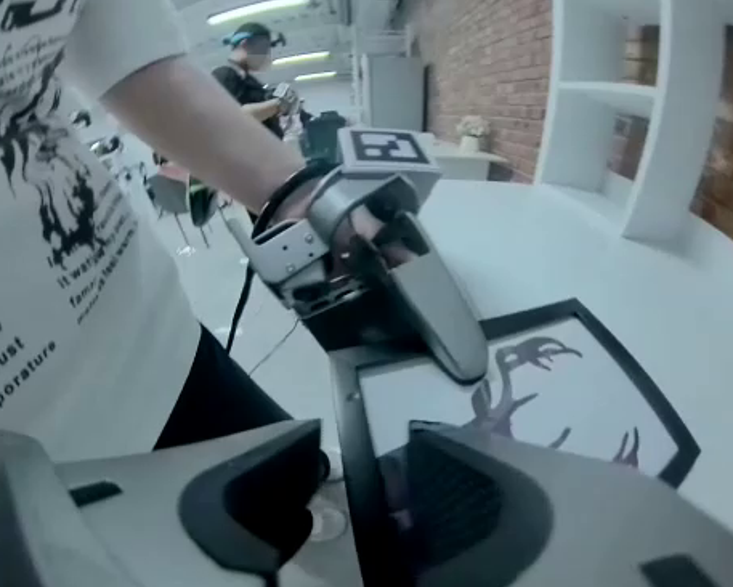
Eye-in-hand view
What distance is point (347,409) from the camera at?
4.5 in

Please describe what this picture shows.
A person wearing a gripper device with a black-and-white marker on it reaches over a black-framed picture at a white table, while another person stands in the background of a bright room.

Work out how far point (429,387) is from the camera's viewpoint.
4.8 in

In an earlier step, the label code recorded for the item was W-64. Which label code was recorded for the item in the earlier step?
The label code recorded was W-64.

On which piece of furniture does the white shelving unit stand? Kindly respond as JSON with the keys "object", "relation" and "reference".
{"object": "white shelving unit", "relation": "on", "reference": "white table"}

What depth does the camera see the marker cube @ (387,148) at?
5.8 in

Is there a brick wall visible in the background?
Yes, there is.

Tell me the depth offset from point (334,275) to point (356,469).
-2.2 in

